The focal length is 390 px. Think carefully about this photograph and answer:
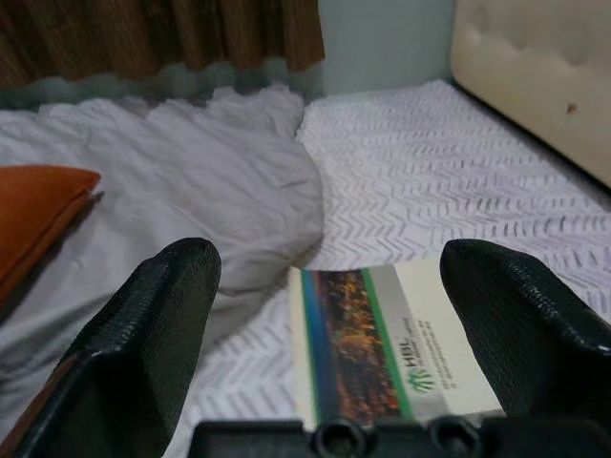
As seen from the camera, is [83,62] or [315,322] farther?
[83,62]

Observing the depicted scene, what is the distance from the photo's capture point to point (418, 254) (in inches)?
20.64

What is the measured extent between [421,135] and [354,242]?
1.288 ft

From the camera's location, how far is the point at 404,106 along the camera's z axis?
37.81 inches

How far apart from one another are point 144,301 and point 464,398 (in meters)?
0.37

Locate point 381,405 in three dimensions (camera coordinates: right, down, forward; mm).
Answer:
(72, 166, 362)

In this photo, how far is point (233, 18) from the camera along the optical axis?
89.1cm

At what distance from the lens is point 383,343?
41.3 centimetres

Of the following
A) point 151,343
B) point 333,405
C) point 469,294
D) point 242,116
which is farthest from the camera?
point 242,116

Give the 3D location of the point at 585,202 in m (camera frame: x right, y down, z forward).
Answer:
(0.426, -0.040, 0.581)

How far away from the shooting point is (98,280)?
0.50m

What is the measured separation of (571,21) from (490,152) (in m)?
0.23

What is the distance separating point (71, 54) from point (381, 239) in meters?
0.94

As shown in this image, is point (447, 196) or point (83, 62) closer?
point (447, 196)

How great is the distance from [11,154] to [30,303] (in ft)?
1.82

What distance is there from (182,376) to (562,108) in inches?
29.48

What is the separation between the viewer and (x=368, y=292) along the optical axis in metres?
0.47

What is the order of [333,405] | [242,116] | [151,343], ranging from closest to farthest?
1. [151,343]
2. [333,405]
3. [242,116]

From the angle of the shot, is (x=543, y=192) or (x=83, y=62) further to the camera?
(x=83, y=62)

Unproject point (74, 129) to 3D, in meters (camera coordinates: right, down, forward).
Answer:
(-0.572, -0.247, 0.948)

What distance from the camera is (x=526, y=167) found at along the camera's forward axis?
0.68 metres

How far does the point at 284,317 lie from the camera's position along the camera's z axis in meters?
0.45

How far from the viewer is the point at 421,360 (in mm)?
394
